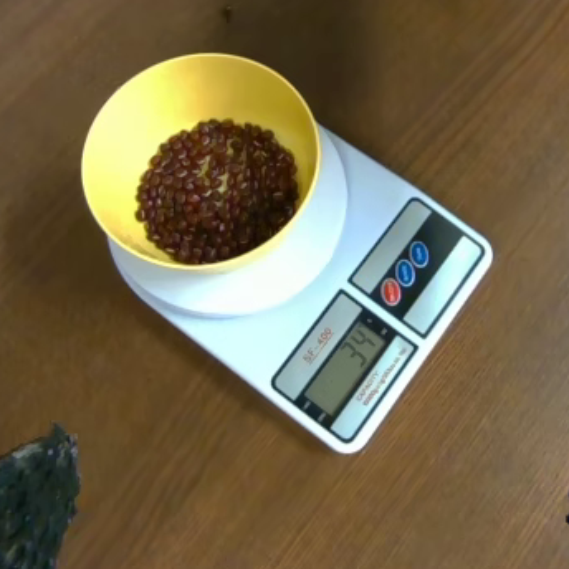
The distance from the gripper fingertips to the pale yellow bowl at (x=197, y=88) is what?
10.2 inches.
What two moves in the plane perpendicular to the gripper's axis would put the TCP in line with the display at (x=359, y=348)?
0.6 inches right / 3.8 inches down.
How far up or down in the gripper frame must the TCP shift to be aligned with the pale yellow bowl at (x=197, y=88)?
1.5 inches up.
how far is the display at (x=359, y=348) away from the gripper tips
8.4 inches.
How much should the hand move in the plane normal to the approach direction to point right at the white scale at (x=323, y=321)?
0.2 inches left / 3.3 inches down.
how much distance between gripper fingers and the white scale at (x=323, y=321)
8.4 inches.
